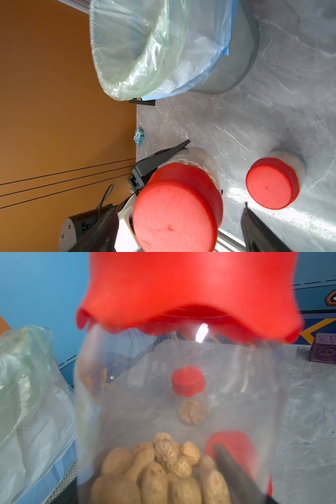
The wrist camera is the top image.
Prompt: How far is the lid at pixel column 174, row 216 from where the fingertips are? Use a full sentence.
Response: The gap from the gripper tips to the lid at pixel column 174, row 216 is around 8 mm.

